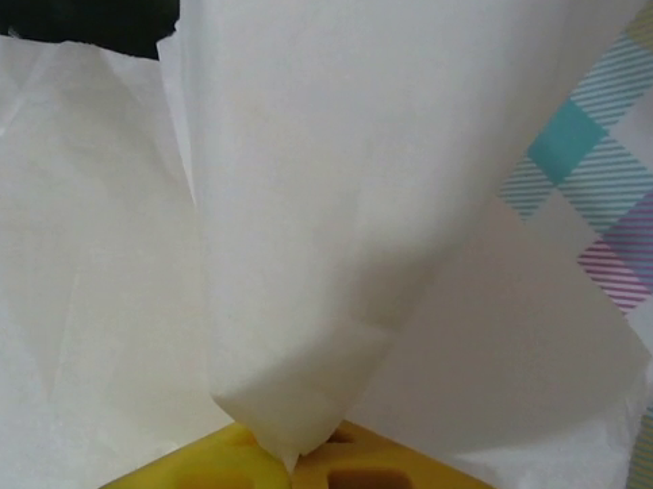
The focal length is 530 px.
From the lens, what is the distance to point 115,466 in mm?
95

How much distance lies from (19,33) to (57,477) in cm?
9.7

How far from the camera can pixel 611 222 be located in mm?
641

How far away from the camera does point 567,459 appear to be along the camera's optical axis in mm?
139

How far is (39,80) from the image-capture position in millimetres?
113

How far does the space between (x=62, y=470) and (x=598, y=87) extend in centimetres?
72.2

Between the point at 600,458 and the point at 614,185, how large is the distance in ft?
1.897

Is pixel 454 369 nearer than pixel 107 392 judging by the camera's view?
No

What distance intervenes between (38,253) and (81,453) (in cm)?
4.0

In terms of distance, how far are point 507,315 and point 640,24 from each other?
639 mm

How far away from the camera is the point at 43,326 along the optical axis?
100 mm

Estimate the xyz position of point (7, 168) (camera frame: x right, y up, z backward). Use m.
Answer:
(-0.067, 0.016, -0.106)

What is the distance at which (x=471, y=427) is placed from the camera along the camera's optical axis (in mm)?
131

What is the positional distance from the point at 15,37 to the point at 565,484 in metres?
0.173

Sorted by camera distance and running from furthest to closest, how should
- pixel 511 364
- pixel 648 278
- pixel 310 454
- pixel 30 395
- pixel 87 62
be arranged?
1. pixel 648 278
2. pixel 511 364
3. pixel 87 62
4. pixel 30 395
5. pixel 310 454

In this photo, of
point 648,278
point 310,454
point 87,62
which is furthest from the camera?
point 648,278

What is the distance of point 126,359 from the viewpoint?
10.0 centimetres

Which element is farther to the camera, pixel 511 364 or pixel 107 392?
pixel 511 364

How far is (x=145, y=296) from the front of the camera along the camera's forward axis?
10.5cm

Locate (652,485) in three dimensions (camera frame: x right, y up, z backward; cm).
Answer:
(34.0, -25.3, -58.2)

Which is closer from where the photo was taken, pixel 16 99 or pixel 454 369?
pixel 16 99

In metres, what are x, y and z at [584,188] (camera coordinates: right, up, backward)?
(0.313, 0.068, -0.671)

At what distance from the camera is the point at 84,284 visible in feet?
0.341
